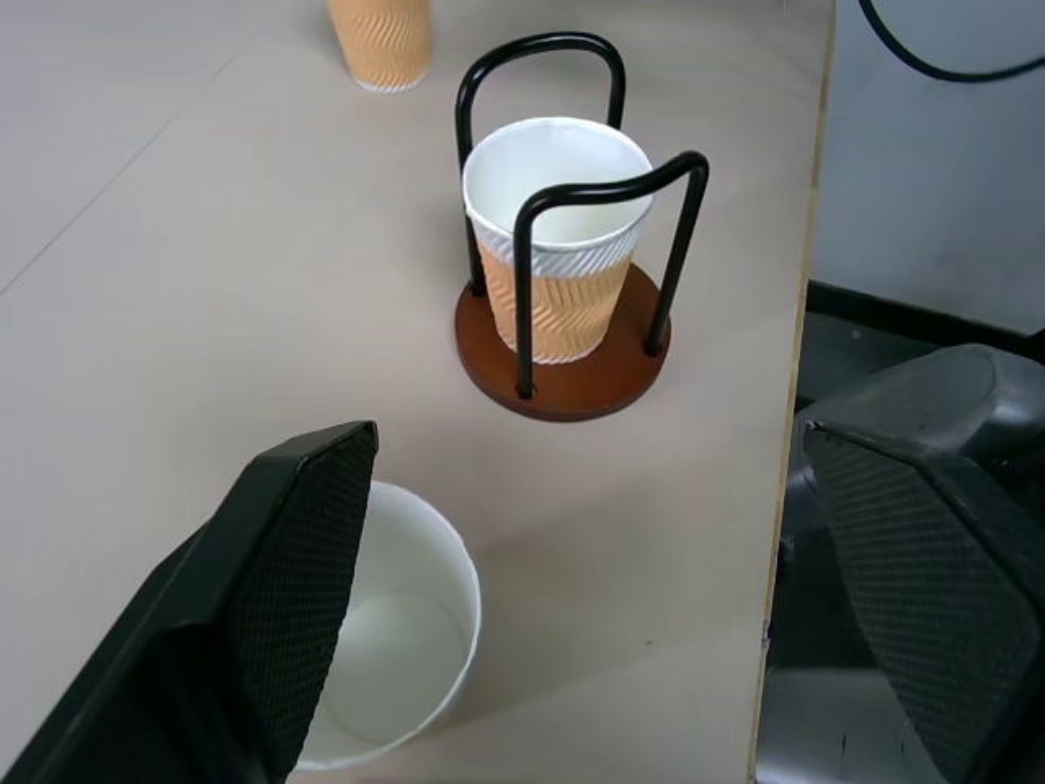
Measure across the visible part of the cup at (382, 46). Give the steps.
True size ~ 5.4 cm
Edge pixels: (342, 46), (430, 46)
Apparent size = 430 - 342 = 88 px
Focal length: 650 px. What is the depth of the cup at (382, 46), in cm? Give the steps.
Distance = focal length * true size / apparent size = 650 * 5.4 / 88 = 39.9 cm
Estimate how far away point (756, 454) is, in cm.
29.3
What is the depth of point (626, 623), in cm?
25.7
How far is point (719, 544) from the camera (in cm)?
27.3
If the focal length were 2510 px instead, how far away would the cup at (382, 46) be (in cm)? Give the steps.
Distance = focal length * true size / apparent size = 2510 * 5.4 / 88 = 154.0 cm
